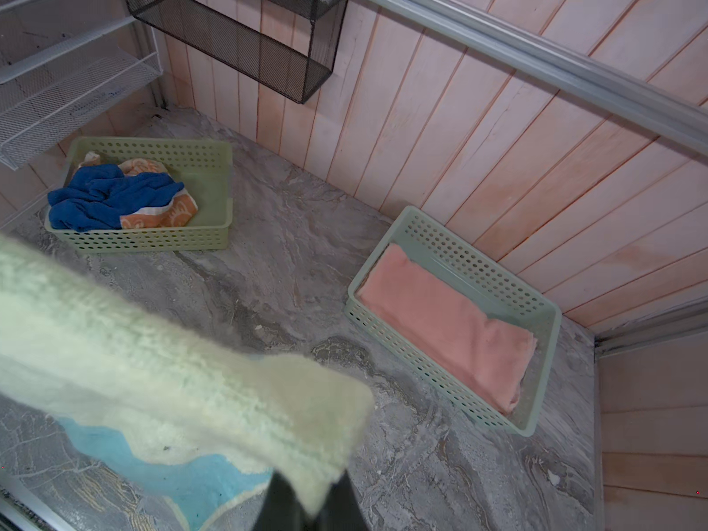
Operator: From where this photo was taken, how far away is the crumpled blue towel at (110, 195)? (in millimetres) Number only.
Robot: 450
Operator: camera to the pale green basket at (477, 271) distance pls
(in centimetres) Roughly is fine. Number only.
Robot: 67
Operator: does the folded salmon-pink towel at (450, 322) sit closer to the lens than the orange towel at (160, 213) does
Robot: no
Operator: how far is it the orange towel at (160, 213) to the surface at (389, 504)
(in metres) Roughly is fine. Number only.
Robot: 0.58
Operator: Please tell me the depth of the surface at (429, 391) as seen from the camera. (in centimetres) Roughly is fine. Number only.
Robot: 57
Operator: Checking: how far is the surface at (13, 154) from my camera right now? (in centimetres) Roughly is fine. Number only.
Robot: 37
